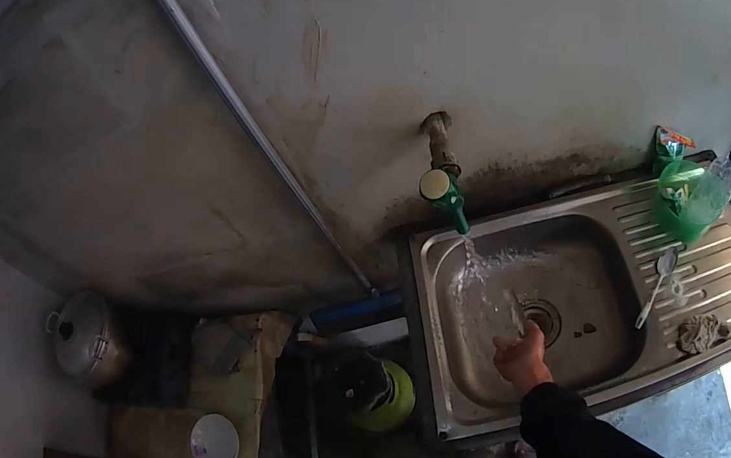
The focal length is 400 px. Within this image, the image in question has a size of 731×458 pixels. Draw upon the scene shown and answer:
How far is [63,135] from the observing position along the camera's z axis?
523 millimetres

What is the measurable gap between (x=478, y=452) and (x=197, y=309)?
102.8 centimetres

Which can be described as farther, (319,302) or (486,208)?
(319,302)

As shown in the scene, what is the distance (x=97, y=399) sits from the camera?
3.028 feet

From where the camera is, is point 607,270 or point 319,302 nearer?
point 607,270

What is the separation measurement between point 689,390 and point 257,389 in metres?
1.440

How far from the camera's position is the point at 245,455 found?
904mm

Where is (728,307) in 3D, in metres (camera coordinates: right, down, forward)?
(0.667, 0.147, 0.495)

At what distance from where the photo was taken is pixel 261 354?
104.8cm

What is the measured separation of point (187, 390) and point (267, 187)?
0.738m

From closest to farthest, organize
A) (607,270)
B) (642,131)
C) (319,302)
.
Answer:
1. (642,131)
2. (607,270)
3. (319,302)

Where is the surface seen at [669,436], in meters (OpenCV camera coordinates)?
(1.017, 0.710, 0.916)

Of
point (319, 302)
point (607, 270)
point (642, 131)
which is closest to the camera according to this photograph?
point (642, 131)

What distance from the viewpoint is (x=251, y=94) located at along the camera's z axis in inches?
20.08

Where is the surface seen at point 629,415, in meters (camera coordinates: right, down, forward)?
(0.896, 0.645, 1.037)

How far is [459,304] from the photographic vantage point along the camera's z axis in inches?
31.26

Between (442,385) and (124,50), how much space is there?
69.9cm

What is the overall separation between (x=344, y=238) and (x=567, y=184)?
466mm

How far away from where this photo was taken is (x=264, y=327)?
108.7 cm

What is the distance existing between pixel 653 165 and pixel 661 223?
0.148m

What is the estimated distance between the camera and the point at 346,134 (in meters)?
0.619

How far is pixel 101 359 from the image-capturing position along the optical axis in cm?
84.9
